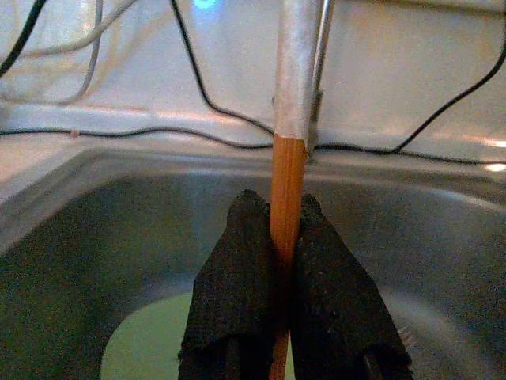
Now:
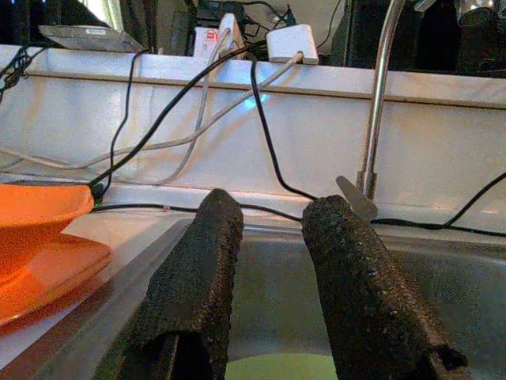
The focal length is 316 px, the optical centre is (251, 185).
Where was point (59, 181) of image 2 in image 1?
out of view
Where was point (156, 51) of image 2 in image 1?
out of view
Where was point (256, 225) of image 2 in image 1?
[182, 153]
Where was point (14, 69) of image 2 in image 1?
out of view
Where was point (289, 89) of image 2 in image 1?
out of view
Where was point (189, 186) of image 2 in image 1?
[102, 106]
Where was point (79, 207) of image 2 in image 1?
out of view
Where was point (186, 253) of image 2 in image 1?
on the gripper
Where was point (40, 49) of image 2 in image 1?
out of view
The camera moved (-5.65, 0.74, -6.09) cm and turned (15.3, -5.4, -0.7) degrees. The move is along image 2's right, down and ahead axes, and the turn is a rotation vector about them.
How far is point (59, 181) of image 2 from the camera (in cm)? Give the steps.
Same point in image 1: out of view, so can't triangulate
Depth by eye: about 49.8 cm
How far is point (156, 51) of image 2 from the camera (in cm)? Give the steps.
Same point in image 1: out of view, so can't triangulate
Depth by eye: about 50.3 cm
